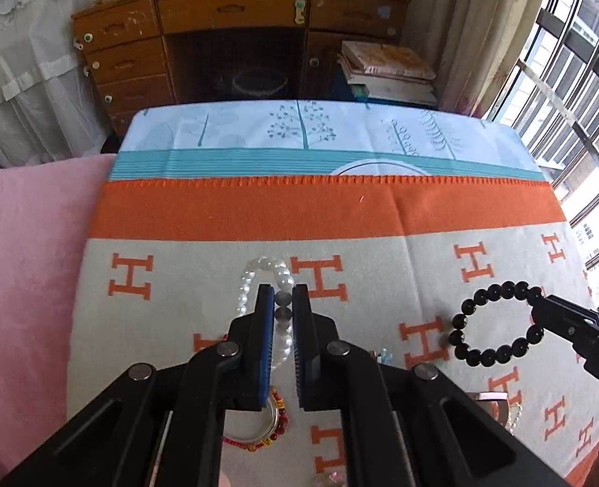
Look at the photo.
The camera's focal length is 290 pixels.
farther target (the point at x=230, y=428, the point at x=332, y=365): The point at x=230, y=428.
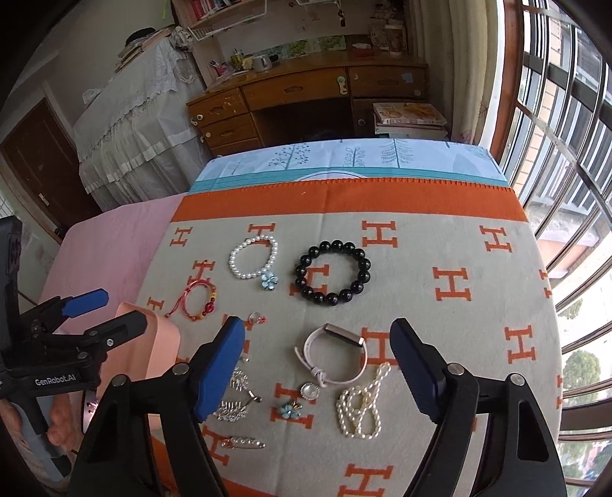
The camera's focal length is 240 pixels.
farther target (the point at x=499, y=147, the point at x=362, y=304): The point at x=499, y=147.
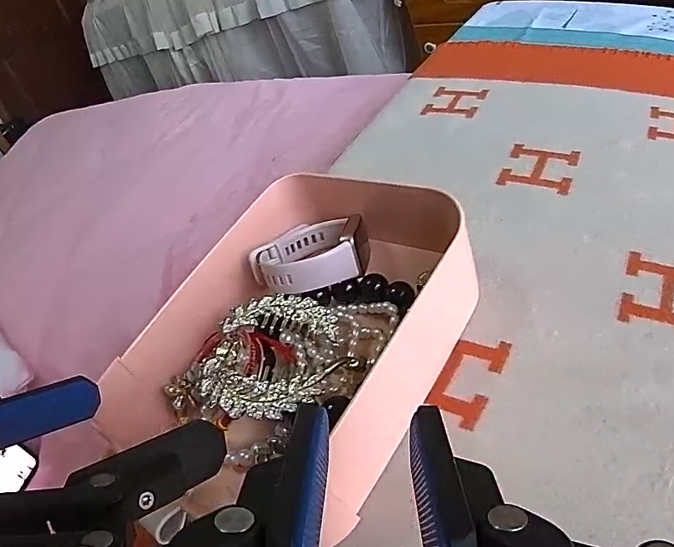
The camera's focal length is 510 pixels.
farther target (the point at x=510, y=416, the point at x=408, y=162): The point at x=408, y=162.
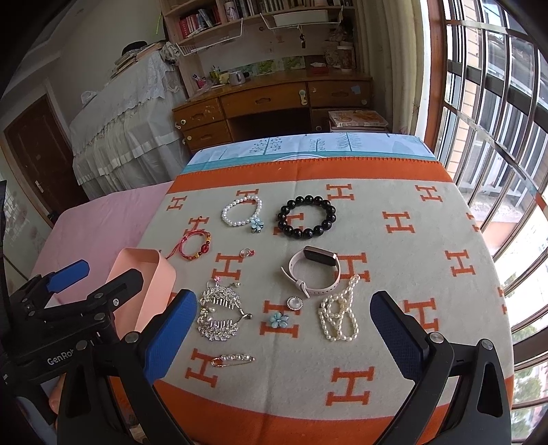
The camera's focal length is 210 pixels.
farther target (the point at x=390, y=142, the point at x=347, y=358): The point at x=390, y=142.
